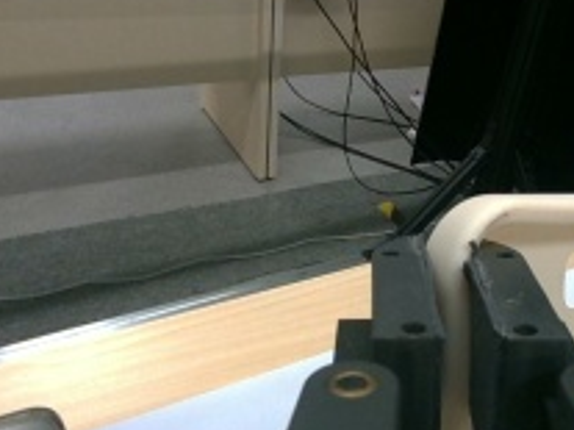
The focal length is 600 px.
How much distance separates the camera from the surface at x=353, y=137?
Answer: 2.14 m
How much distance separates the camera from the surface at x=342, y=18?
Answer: 1.64 m
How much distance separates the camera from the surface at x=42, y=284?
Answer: 1.46 m
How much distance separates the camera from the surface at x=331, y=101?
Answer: 2.38 m
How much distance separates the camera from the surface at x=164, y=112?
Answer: 2.21 m
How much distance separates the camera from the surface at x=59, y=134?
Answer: 2.04 m
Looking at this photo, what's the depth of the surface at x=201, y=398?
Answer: 0.39 m
